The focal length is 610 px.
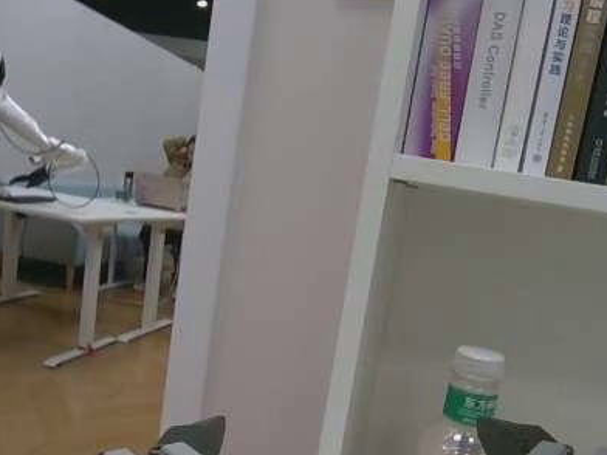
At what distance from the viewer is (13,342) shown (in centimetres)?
314.2

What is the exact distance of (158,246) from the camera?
365.0cm

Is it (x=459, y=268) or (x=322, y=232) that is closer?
(x=459, y=268)

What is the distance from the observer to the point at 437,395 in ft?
2.25

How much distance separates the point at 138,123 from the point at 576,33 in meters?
5.47

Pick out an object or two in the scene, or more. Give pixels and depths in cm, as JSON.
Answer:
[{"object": "green-capped white bottle", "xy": [462, 410], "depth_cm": 46.5}]

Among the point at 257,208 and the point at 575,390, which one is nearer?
the point at 575,390

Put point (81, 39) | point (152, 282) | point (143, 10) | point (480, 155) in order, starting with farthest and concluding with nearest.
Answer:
point (143, 10) > point (81, 39) > point (152, 282) > point (480, 155)

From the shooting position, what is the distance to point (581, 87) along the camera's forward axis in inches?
18.49

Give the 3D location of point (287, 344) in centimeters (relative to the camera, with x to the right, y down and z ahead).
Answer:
(-2.0, 14.5, 74.0)

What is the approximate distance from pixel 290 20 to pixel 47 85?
4.39 m

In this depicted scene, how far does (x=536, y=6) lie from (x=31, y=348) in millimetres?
3141

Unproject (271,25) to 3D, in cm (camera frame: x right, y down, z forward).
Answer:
(-3.6, -23.1, 72.9)

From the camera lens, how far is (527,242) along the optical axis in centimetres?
66.0

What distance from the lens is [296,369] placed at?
0.74 m

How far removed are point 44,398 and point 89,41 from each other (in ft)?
11.12

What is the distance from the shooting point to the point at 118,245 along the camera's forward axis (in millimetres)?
4750

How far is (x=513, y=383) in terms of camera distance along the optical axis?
0.67 metres
